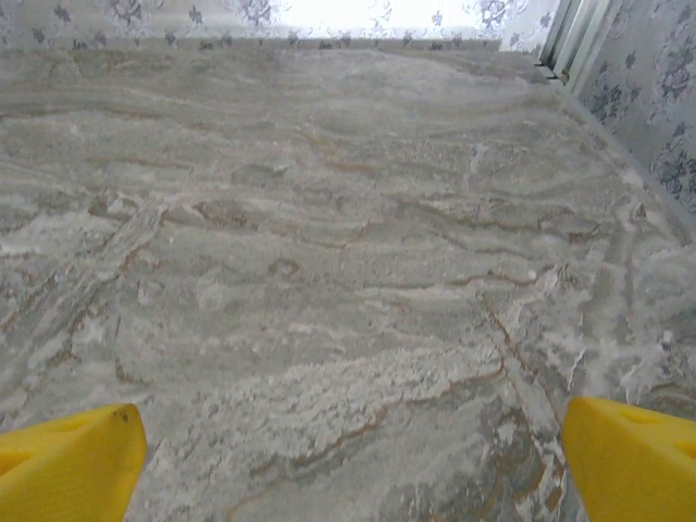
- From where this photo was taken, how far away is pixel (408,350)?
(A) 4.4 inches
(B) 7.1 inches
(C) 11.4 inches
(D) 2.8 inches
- B
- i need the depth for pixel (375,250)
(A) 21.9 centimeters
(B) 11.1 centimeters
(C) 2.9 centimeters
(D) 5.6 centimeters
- A
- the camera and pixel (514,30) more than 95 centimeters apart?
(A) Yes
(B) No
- B
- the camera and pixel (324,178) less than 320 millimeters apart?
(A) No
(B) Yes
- B
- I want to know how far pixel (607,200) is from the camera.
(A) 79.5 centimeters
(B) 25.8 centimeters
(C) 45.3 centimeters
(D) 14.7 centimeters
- B
